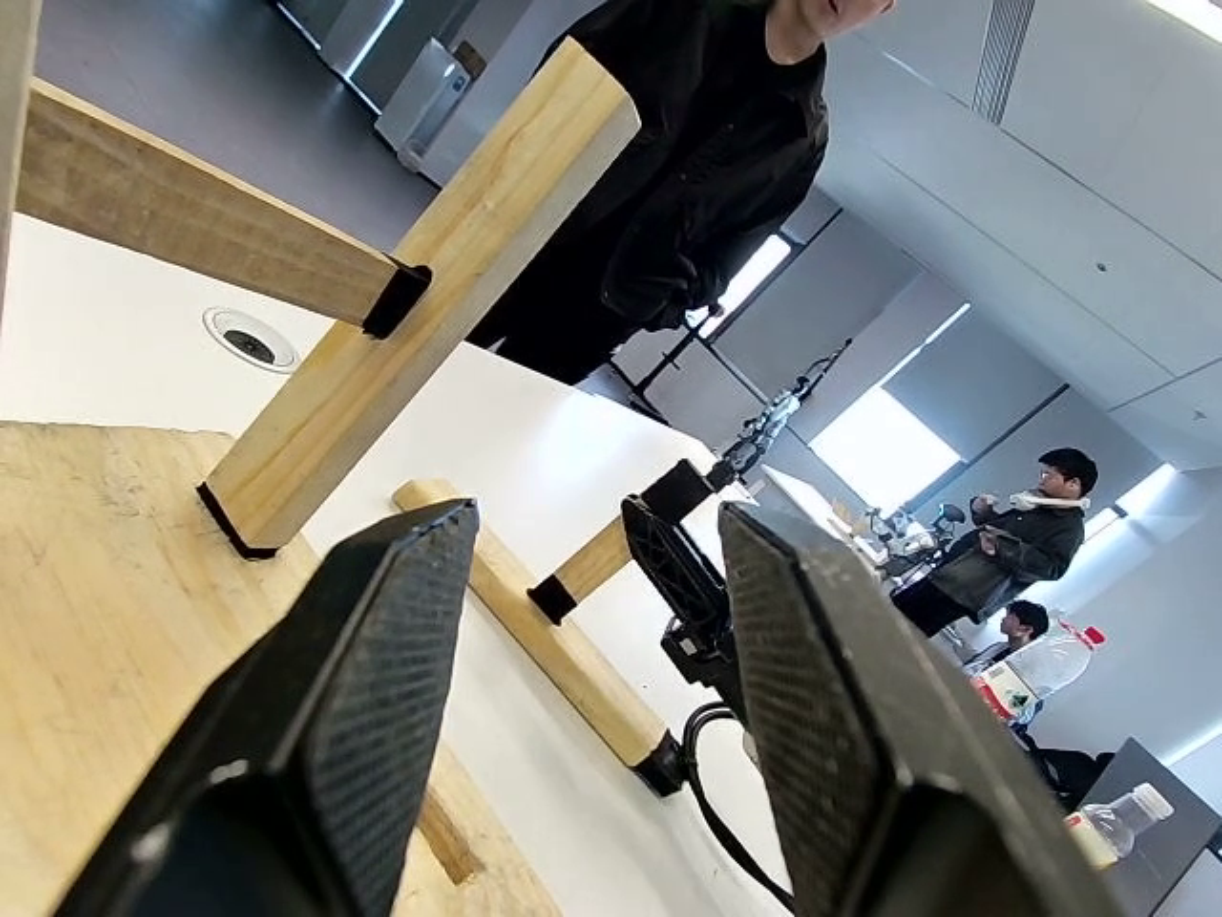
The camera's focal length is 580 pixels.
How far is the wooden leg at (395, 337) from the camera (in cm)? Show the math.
Physical size ≈ 20.8 cm
Endpoints: (235, 534), (608, 77)
Size in the image = sqrt((608 - 235)^2 + (534 - 77)^2) = 590 px
Distance = focal length * physical size / size in the image = 580 * 20.8 / 590 = 20.4 cm
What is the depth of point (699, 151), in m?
1.052
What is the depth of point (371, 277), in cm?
18.4
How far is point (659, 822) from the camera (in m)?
0.325
